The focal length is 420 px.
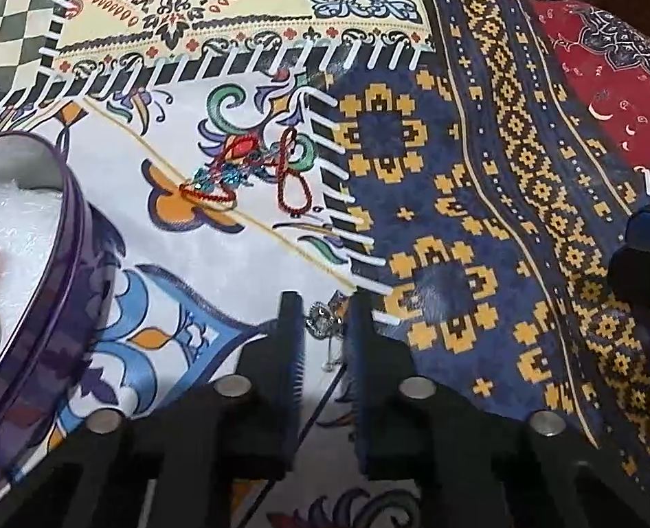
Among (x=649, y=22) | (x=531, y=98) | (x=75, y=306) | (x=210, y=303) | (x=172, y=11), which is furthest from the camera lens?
(x=649, y=22)

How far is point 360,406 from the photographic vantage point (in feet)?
0.27

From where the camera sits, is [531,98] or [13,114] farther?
[531,98]

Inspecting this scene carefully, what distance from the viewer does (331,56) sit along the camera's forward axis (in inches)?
6.02

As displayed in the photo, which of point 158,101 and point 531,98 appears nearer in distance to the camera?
point 158,101

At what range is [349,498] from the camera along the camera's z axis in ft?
0.34

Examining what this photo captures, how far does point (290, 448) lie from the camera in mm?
75

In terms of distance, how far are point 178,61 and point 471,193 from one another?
131 mm

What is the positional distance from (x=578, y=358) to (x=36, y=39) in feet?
0.86

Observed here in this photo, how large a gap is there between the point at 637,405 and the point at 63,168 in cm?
21.2

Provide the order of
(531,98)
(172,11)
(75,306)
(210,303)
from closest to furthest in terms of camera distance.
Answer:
(75,306), (210,303), (172,11), (531,98)

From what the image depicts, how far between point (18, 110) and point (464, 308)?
18.5cm

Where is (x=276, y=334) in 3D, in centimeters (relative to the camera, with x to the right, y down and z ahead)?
(-1.2, 1.7, 10.2)

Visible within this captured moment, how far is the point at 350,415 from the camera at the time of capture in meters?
0.12

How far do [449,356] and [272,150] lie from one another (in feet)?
0.31

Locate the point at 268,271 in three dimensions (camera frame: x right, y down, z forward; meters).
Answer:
(-0.017, 0.002, 0.127)

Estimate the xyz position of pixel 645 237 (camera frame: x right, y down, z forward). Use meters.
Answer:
(0.109, -0.005, 0.114)

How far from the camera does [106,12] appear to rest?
0.14 meters

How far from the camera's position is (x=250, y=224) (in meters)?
0.13

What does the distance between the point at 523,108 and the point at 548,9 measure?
9.1 cm

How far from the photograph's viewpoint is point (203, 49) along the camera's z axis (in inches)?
5.72

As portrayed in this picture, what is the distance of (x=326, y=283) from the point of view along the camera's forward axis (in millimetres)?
130
